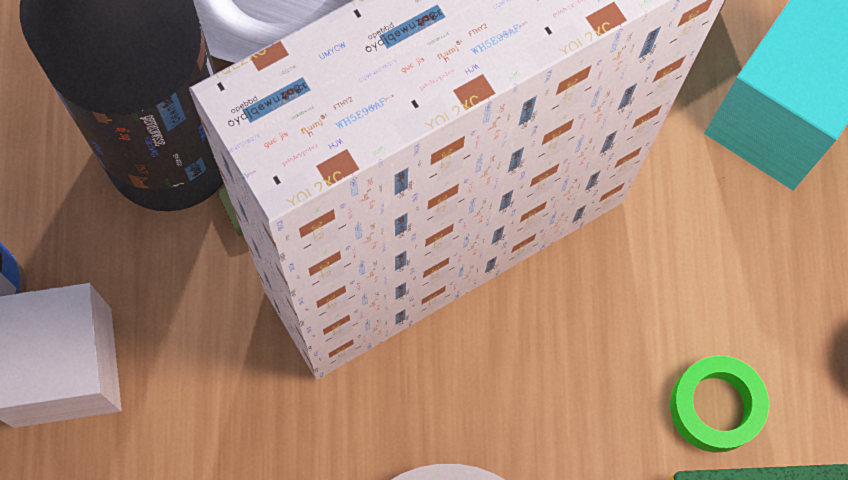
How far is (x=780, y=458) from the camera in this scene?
0.766 meters

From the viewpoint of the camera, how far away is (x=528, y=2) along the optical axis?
0.513m

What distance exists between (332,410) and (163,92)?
0.695 feet

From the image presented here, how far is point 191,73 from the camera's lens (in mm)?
662

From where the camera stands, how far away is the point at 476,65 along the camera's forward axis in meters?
0.506

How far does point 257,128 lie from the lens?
49.8cm

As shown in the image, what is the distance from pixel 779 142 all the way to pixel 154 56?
0.346 metres

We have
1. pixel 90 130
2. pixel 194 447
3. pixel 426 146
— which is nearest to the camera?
pixel 426 146

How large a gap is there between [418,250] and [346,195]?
5.31 inches

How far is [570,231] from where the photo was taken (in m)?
0.794

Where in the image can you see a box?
(434, 147)

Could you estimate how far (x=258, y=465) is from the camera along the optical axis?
0.760 meters

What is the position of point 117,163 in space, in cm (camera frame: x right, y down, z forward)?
(-15.8, -3.9, 72.8)

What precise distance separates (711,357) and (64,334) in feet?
1.117

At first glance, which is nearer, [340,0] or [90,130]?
[90,130]

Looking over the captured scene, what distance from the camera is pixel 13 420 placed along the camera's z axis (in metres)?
0.743

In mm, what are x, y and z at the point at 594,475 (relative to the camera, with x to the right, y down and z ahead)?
(92, 127, 761)

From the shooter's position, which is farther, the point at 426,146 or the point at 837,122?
the point at 837,122
